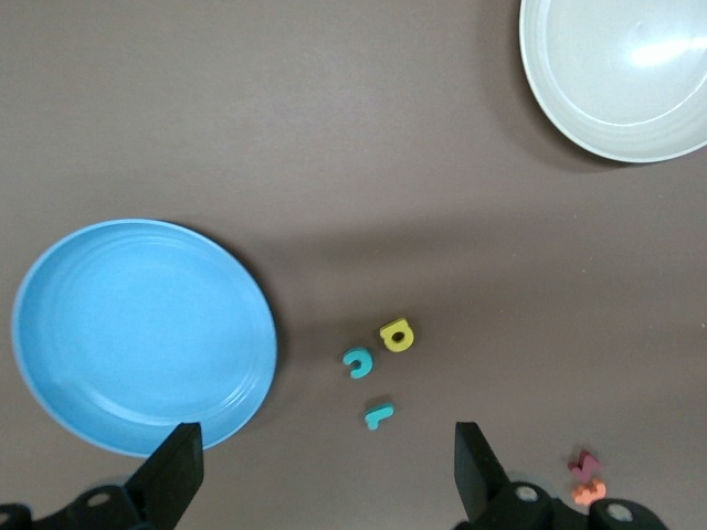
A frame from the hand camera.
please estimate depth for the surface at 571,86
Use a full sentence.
Seen from the camera, the surface at 571,86 lies at a depth of 318 mm.
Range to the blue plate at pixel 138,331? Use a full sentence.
The distance between the camera and the blue plate at pixel 138,331 comes out to 347 mm.
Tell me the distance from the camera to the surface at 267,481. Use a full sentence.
The distance between the lens and the surface at 267,481 is 390 mm.
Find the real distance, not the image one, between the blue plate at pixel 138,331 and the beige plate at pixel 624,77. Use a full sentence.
As the crow flies, the blue plate at pixel 138,331 to the beige plate at pixel 624,77 is 428 mm.
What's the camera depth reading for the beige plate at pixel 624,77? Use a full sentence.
The depth at the beige plate at pixel 624,77 is 319 mm.
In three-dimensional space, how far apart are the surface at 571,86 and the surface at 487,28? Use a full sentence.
The surface at 487,28 lies at a distance from the surface at 571,86 of about 76 mm.
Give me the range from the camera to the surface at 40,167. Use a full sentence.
The surface at 40,167 appears at a camera distance of 322 mm.
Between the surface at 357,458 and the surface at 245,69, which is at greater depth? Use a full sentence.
Ranking the surface at 357,458 and the surface at 245,69 by depth, the farther comes out as the surface at 357,458.
